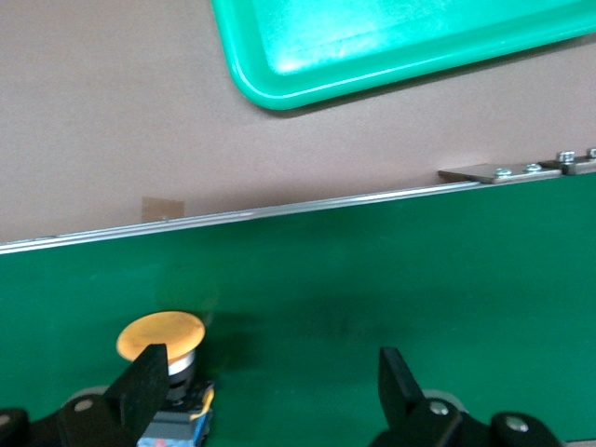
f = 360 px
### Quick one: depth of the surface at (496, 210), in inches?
6.8 inches.

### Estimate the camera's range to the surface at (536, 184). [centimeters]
17.0 centimeters.

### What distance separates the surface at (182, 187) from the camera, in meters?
0.245 meters.

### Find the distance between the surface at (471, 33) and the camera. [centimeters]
21.3 centimeters.

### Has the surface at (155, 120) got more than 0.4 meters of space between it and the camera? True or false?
False.

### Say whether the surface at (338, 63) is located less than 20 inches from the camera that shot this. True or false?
True.

